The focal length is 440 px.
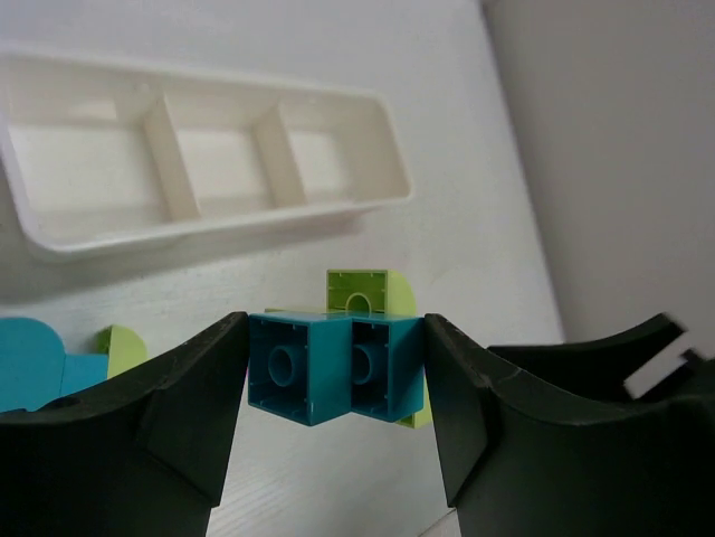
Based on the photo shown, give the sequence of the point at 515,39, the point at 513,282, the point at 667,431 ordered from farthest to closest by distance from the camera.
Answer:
the point at 515,39
the point at 513,282
the point at 667,431

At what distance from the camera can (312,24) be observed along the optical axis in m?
0.43

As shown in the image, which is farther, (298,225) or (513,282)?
(513,282)

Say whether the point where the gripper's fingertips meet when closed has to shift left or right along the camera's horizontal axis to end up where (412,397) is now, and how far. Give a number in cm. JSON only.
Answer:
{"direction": "right", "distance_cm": 2.4}

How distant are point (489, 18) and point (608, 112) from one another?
293 millimetres

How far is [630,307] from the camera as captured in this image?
0.65m

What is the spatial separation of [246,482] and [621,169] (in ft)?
2.18

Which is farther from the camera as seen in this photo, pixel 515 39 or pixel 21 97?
pixel 515 39

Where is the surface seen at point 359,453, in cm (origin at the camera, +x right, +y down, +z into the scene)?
(-0.1, 14.5, 35.5)

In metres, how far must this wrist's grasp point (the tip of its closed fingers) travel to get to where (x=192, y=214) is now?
0.16

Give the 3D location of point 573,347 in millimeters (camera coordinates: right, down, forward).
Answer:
(137, 46, 278)

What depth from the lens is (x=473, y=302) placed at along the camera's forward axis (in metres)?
0.53

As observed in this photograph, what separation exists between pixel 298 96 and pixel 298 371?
0.25 m

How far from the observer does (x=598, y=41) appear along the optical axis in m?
0.67

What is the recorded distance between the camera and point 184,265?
0.29 m

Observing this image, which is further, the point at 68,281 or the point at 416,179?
the point at 416,179

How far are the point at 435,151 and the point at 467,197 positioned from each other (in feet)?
0.25

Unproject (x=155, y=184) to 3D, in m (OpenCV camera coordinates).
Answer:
(-0.132, -0.059, 0.281)

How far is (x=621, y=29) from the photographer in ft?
2.12

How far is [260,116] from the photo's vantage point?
0.33 meters

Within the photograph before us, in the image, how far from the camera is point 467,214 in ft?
1.84

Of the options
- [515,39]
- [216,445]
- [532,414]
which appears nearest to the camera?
[532,414]

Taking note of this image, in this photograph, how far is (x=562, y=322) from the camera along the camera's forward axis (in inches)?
27.68

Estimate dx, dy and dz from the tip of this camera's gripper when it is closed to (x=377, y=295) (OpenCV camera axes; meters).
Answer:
(0.012, -0.008, 0.018)

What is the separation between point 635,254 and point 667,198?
88 mm

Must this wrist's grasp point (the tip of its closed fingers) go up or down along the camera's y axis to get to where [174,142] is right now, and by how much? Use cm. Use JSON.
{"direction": "up", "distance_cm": 9.5}

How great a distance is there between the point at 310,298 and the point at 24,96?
0.711ft
